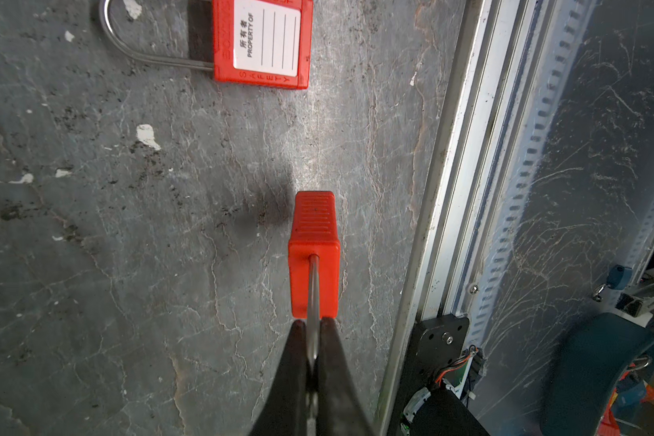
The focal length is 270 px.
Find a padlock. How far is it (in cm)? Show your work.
Pixel: (262, 18)
Edges: (100, 16), (311, 38)
Span in the image = √((311 - 100)² + (38 - 16)²) = 212 px
Actual span ≈ 8.9 cm
Distance = focal length · actual span / span in the image = 270 · 8.9 / 212 = 11.3 cm
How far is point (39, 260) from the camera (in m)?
0.127
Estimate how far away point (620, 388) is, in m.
0.402
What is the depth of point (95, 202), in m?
0.129
